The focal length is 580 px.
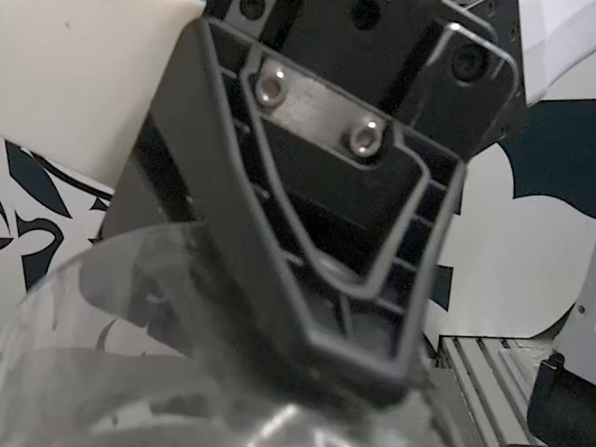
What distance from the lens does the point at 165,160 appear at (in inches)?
4.65

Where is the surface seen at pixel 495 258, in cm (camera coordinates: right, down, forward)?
(23.5, 4.3, 76.7)

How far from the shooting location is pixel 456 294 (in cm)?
78.1

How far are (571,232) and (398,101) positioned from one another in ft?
2.27

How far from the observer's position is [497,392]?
0.69m

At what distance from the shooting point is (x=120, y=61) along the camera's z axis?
0.13 metres

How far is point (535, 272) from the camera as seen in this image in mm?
773

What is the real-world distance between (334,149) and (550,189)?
26.74 inches

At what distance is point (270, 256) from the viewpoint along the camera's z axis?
7.2 cm

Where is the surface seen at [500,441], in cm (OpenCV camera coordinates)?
(19.4, 20.5, 60.9)

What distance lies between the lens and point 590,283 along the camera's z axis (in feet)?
1.42

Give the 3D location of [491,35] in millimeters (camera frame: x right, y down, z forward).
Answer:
(42, -40, 143)

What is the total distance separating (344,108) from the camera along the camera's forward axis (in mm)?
122

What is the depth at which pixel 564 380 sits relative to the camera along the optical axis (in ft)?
1.47

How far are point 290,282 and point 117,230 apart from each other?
0.196ft
